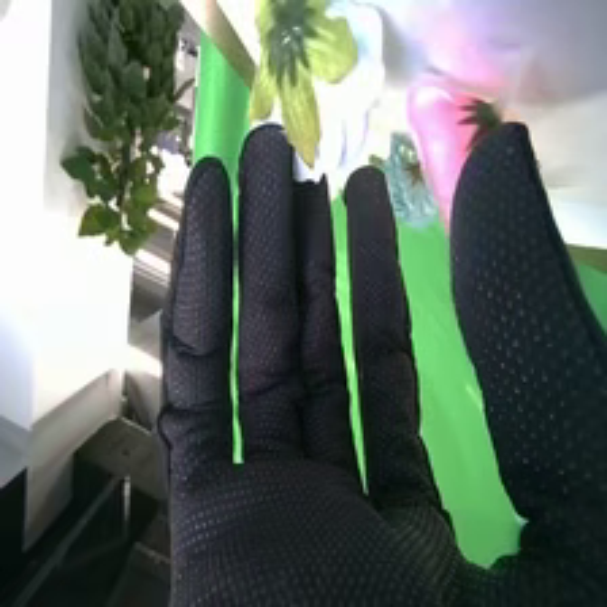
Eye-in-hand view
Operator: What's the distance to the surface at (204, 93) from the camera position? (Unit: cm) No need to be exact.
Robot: ~124 cm.
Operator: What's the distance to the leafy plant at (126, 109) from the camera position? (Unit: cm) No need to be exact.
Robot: ~244 cm.
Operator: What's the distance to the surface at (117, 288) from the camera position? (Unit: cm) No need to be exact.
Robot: ~333 cm.
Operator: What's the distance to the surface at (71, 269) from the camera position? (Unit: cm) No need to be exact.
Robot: ~271 cm.
